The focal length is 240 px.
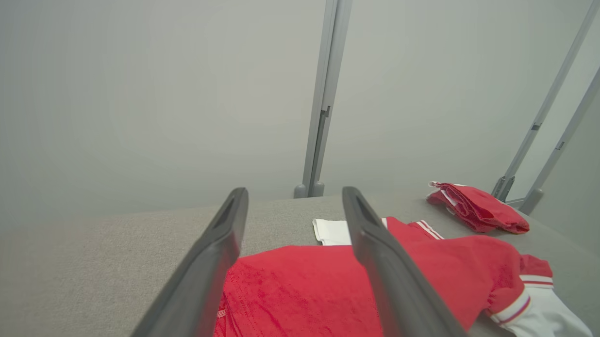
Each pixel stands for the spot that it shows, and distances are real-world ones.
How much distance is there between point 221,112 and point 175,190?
264 millimetres

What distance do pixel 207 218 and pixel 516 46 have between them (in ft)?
3.774

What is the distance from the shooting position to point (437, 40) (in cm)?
72.8

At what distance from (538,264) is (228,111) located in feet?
2.199

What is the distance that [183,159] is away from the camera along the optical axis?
0.654 meters

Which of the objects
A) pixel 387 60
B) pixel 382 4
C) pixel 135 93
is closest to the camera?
pixel 135 93

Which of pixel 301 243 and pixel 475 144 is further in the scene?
pixel 475 144

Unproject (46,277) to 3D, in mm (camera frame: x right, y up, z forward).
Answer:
(-313, -135, 284)

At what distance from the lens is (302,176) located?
0.809 metres

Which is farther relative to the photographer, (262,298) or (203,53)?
(203,53)

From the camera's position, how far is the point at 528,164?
1066 millimetres

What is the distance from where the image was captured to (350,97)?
2.426 ft

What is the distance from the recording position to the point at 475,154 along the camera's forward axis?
101.5 centimetres

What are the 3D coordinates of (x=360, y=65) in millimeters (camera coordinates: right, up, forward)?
(178, 304, 701)

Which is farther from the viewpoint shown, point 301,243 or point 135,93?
point 135,93

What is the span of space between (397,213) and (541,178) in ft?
3.265

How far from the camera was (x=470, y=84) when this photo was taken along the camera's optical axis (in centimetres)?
84.0

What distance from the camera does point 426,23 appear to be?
0.693m

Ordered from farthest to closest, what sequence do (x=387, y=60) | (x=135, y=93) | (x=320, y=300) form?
(x=387, y=60) > (x=135, y=93) > (x=320, y=300)

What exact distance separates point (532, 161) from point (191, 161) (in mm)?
1412

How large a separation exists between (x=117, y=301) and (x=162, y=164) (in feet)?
1.456

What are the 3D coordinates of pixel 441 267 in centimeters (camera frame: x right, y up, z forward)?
(17.6, -12.4, 30.1)

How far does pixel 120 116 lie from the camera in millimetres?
556
